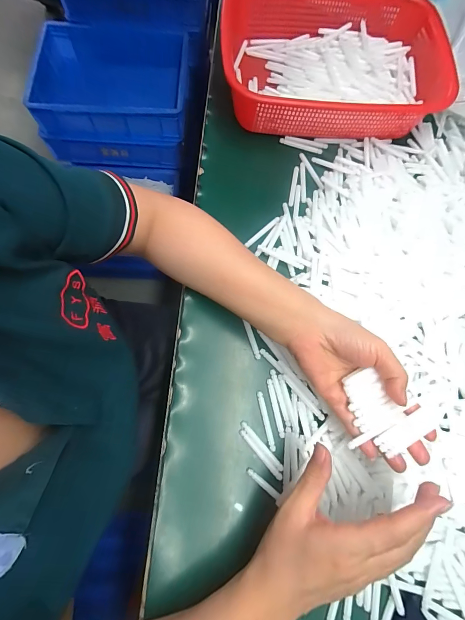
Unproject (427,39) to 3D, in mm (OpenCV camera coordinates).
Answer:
(259, -361, 435)

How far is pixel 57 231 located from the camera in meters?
0.229

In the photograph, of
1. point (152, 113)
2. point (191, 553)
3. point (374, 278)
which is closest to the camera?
point (191, 553)

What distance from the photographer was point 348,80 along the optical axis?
428 mm

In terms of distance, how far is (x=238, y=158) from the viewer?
42.7cm

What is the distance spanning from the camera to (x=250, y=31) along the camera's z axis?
1.494 ft

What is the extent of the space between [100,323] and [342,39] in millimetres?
499

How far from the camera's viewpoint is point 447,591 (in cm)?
31.2

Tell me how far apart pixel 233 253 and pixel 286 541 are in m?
0.243

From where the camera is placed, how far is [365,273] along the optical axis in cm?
37.9

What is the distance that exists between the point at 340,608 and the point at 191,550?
0.141 metres

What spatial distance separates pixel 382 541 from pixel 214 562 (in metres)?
0.154

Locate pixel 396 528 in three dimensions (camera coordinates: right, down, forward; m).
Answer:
(0.111, 0.148, 0.233)

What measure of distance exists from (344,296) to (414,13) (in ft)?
1.308

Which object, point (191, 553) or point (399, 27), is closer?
point (191, 553)

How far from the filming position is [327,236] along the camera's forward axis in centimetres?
38.9

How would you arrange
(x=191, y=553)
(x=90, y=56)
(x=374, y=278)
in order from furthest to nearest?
(x=90, y=56)
(x=374, y=278)
(x=191, y=553)

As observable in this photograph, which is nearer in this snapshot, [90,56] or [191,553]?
[191,553]

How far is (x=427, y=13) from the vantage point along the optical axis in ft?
1.387

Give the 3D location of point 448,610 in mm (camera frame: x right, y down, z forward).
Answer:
(191, 266, 308)

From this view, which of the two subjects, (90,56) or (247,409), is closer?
(247,409)

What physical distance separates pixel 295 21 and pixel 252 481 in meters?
0.584

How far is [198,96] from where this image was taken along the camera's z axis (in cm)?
107.0
